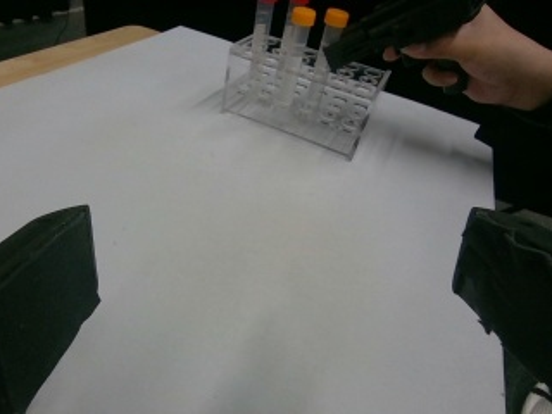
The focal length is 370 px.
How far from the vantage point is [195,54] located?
536mm

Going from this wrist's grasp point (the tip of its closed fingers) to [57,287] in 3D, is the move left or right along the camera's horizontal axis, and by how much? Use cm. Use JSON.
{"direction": "left", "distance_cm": 4.2}

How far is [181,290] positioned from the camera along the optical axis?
0.756ft

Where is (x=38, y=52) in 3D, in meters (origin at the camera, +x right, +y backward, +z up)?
(-0.330, -0.486, 0.215)

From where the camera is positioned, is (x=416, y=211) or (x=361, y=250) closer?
(x=361, y=250)

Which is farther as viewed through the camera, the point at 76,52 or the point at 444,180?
the point at 76,52

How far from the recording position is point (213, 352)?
205mm

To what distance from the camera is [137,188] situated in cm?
29.3

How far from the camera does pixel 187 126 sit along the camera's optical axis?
381 mm

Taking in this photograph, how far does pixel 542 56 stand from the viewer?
0.362m

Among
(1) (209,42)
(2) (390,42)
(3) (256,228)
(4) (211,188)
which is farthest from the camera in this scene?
(1) (209,42)

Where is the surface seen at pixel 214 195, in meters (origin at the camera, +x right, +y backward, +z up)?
(-0.051, -0.307, 0.009)

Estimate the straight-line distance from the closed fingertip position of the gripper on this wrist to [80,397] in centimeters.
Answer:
14.0

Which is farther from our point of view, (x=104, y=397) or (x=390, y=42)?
(x=390, y=42)

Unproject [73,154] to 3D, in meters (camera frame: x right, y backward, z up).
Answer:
(-0.176, -0.308, 0.046)

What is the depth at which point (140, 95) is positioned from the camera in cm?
41.2

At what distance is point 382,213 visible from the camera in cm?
33.8

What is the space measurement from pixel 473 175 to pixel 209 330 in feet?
1.127

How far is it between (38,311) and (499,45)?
0.410 metres

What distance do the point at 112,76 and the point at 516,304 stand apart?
1.537ft

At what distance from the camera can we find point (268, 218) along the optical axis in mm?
300

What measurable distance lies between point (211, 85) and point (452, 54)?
0.879ft

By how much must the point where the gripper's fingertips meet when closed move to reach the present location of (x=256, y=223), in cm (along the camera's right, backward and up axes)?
(-1.5, -18.0, -0.6)

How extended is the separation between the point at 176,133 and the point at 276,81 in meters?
0.117

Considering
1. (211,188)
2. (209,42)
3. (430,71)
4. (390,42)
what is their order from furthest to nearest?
(209,42), (430,71), (390,42), (211,188)

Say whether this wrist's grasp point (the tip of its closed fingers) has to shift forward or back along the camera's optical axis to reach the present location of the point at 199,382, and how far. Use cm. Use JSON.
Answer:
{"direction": "forward", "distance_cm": 7.8}

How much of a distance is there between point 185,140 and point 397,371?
26.5 cm
